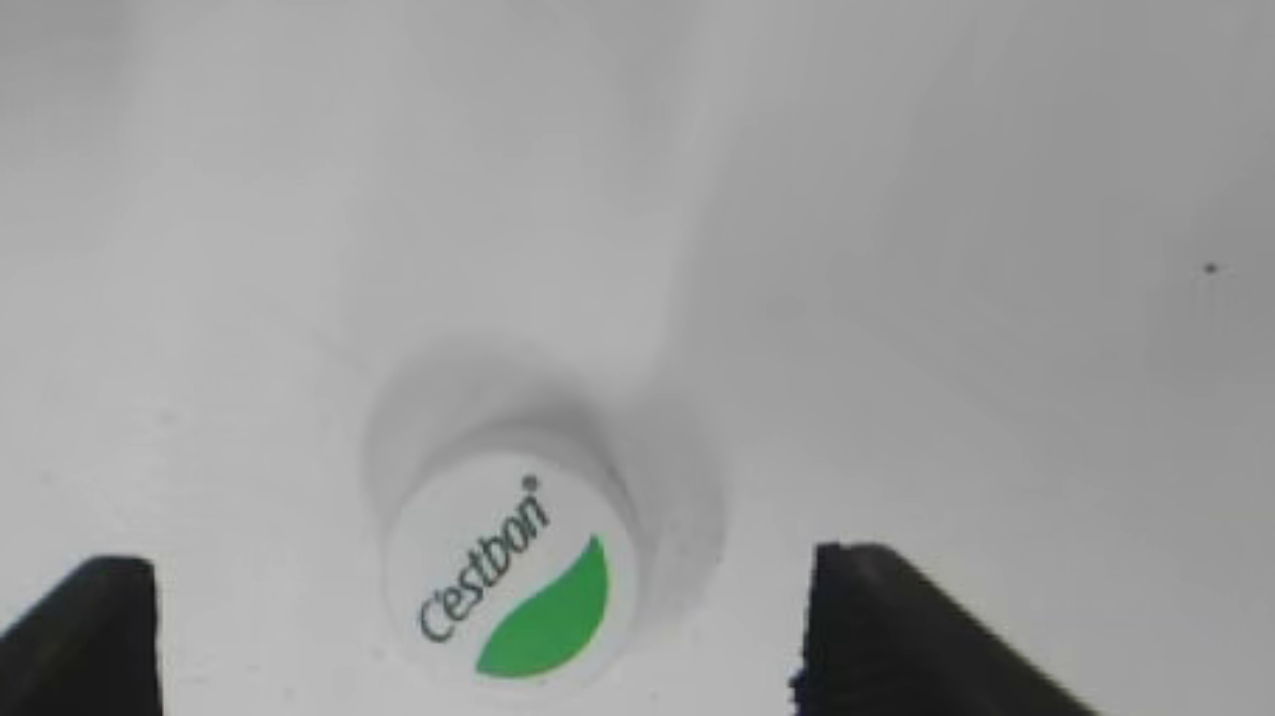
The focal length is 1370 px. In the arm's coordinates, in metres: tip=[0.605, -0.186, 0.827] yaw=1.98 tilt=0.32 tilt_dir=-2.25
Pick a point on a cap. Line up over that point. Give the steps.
Cap: pixel (515, 562)
Going straight down, the gripper lands at: (523, 556)
Gap right in the image: about -0.001 m
Gap up in the image: about -0.001 m
Image right, in the arm's axes = (cos(yaw), sin(yaw)) = (cos(1.98), sin(1.98)) = (-0.398, 0.917)
Image up, in the arm's axes = (-sin(yaw), cos(yaw)) = (-0.917, -0.398)
Move = gap right * image right + gap up * image up = -0.001 * (-0.398, 0.917) + (-0.001) * (-0.917, -0.398) = (0.001, -0.001) m
Target = tip + move = (0.605, -0.186) + (0.001, -0.001) = (0.606, -0.187) m
Distance to move = sqrt(0.001^2 + (-0.001)^2) = 0.001 m
Lined up before moving (within 0.02 m)? 0.001 < 0.02, so yes
